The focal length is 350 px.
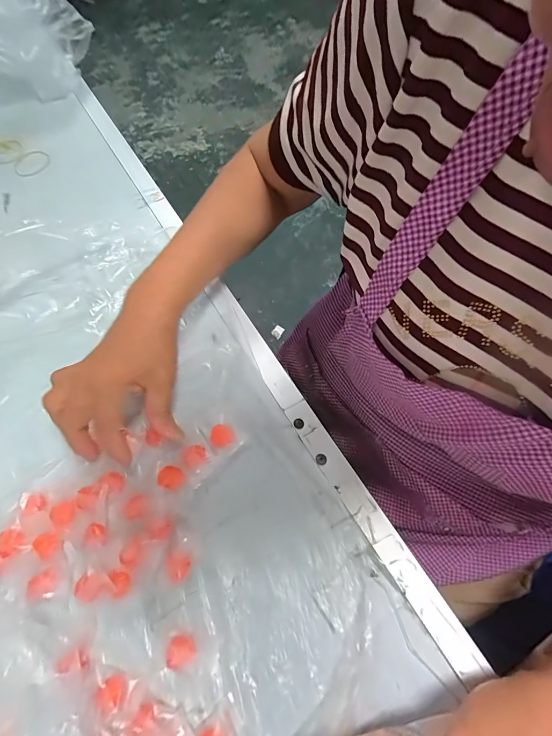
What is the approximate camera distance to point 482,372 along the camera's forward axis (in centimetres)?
21.6

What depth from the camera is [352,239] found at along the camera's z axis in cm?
25.9

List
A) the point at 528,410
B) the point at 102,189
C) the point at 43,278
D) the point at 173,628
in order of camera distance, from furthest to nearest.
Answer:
the point at 102,189, the point at 43,278, the point at 173,628, the point at 528,410

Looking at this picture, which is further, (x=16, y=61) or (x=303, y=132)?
(x=16, y=61)

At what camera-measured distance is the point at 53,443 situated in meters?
0.336

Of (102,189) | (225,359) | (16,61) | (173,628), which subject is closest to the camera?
(173,628)

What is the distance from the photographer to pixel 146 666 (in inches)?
10.36

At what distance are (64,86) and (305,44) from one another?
2083 mm

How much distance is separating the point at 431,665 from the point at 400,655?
2.4 cm

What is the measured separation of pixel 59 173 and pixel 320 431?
527mm

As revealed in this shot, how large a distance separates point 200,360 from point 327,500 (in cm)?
18.5

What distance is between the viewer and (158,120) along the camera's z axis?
182.5 cm

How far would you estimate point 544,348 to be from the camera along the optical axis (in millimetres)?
194

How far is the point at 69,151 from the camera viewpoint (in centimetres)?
53.0

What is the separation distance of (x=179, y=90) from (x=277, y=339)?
5.761 ft

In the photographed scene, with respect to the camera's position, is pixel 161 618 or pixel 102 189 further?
pixel 102 189

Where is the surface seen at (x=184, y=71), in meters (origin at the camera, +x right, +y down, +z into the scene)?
(-0.531, -1.717, 2.010)

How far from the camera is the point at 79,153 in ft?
1.750

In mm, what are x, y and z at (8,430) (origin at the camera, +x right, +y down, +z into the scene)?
(-267, 62, 346)

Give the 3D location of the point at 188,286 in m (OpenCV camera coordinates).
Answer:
(-0.079, -0.074, 0.312)

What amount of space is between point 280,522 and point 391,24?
13.48 inches

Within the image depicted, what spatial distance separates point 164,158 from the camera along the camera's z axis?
5.402ft

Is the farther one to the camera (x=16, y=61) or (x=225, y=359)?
(x=16, y=61)
